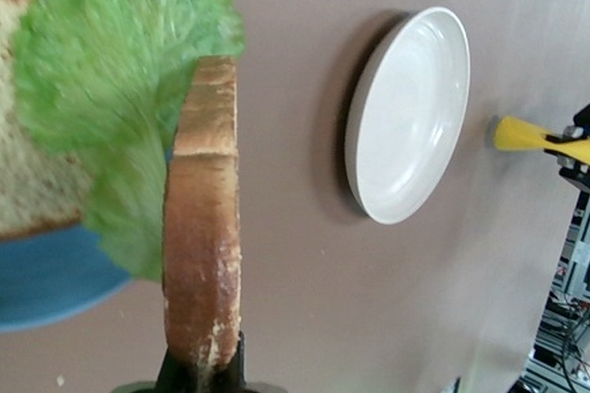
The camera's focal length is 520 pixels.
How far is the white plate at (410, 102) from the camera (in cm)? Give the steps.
True span ≈ 19.3 cm
Edge pixels: (372, 216), (441, 8)
Span in pixels = sqrt((441 - 372)^2 + (216 - 8)^2) = 219 px
Depth = focal length * true span / span in pixels = 520 * 19.3 / 219 = 45.8 cm
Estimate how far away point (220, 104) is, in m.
0.163
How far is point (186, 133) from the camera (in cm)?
14.7
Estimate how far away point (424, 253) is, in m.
0.650
